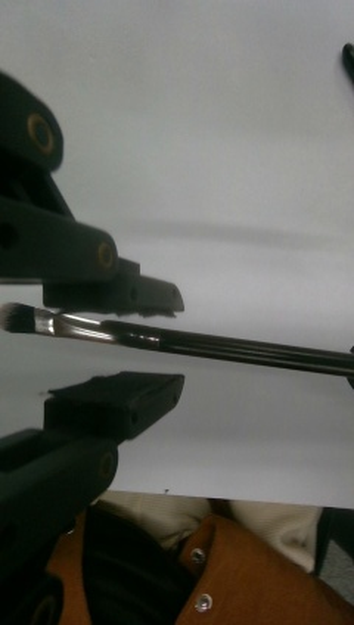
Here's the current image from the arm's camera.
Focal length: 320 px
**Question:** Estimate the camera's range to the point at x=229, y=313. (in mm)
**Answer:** 176 mm

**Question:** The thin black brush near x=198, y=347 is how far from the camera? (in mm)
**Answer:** 96 mm

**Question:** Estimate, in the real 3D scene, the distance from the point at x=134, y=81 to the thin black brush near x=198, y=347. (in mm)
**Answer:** 142 mm

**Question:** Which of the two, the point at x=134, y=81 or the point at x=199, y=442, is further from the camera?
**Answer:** the point at x=199, y=442

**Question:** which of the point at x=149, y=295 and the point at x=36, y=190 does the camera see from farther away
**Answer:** the point at x=149, y=295

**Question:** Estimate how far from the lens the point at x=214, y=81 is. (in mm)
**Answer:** 162 mm

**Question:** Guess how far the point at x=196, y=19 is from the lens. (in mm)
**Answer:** 157 mm

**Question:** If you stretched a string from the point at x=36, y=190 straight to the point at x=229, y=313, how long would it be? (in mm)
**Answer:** 129 mm

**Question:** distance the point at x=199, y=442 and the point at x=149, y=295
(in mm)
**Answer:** 123 mm

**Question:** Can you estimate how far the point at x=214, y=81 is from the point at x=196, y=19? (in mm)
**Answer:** 29 mm

